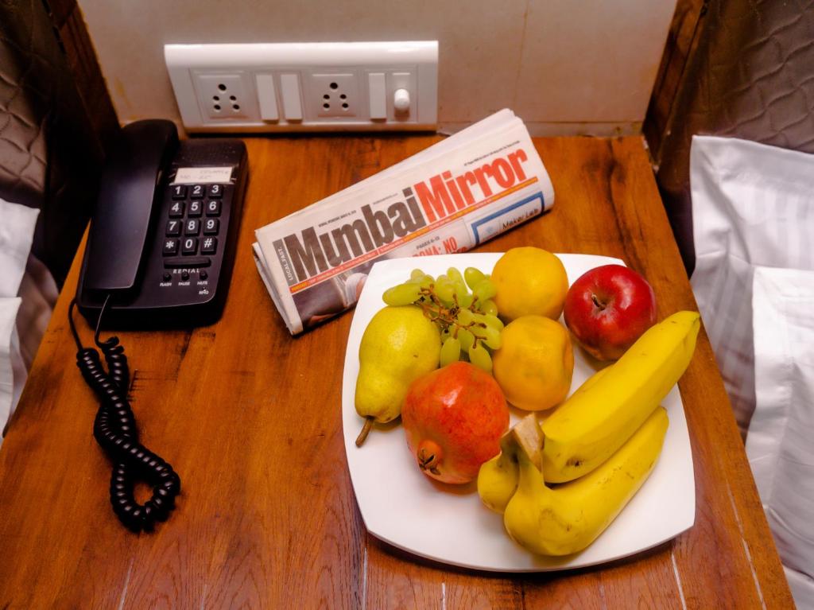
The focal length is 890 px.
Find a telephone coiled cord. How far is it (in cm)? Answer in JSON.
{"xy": [124, 435], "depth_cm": 70.1}
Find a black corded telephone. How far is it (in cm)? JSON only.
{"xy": [153, 280], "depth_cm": 76.8}
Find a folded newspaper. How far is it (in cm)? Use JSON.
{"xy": [402, 217], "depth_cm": 80.8}
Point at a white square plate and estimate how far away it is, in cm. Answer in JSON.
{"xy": [459, 505], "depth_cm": 65.2}
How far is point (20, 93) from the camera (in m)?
0.83
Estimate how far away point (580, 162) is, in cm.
90.2
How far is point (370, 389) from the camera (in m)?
0.67
